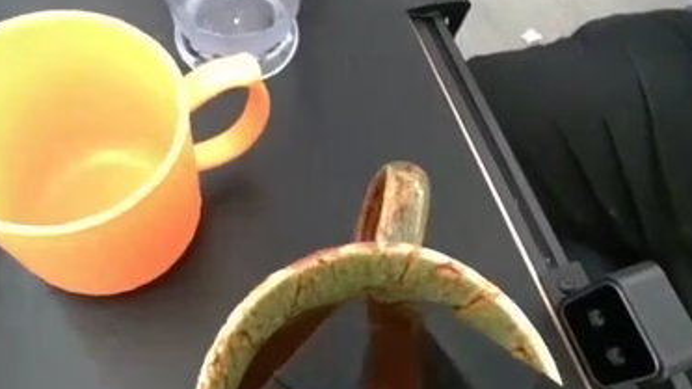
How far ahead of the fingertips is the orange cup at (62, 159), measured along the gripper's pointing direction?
6.8in

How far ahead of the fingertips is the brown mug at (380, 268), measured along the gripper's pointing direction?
2.5in

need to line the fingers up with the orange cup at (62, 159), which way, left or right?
left

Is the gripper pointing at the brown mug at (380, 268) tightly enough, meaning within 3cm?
yes

